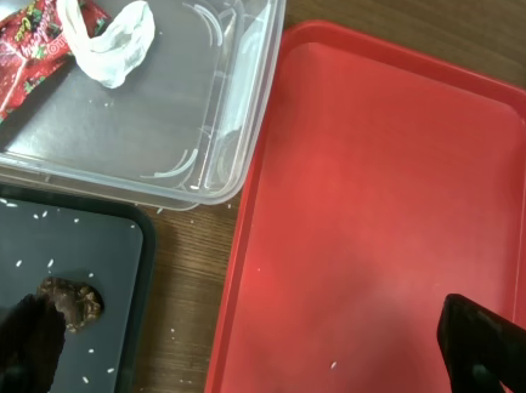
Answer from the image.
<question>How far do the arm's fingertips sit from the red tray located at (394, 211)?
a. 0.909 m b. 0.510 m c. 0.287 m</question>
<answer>c. 0.287 m</answer>
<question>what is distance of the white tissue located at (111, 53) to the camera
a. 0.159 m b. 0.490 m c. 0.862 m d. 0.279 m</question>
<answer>d. 0.279 m</answer>
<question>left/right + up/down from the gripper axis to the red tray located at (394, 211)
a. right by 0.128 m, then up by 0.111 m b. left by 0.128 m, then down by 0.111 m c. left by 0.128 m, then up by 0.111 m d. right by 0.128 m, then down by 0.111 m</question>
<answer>d. right by 0.128 m, then down by 0.111 m</answer>
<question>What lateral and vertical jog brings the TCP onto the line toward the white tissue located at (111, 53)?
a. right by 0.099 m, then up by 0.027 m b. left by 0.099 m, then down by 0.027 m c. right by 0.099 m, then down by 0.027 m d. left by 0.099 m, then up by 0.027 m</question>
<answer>d. left by 0.099 m, then up by 0.027 m</answer>
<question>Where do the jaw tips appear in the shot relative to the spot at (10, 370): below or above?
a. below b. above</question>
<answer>b. above</answer>
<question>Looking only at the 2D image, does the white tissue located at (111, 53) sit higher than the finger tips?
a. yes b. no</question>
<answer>a. yes</answer>
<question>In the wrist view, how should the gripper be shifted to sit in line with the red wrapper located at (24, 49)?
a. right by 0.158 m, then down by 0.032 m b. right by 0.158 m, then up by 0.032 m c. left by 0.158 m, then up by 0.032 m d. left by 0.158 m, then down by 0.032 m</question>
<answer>c. left by 0.158 m, then up by 0.032 m</answer>
